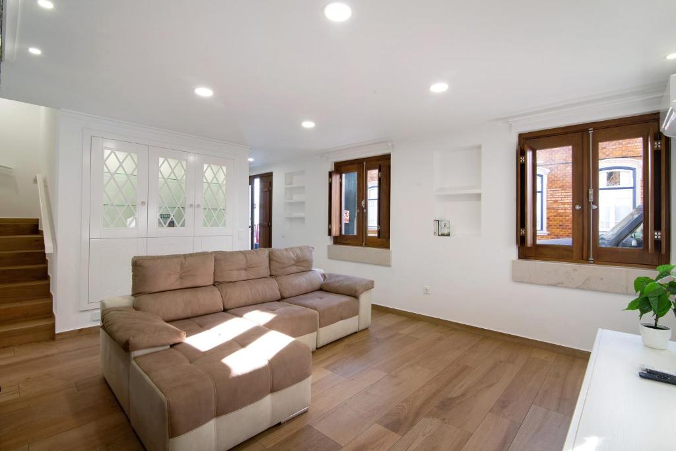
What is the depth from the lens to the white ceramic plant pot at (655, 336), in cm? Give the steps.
Edge pixels: (640, 333), (671, 333)
True size parallel to the image plane ≈ 17.6 cm
Apparent size = 671 − 640 = 31 px
Focal length ≈ 310 px
Depth = focal length × true size / apparent size = 310 × 17.6 / 31 = 176.0 cm
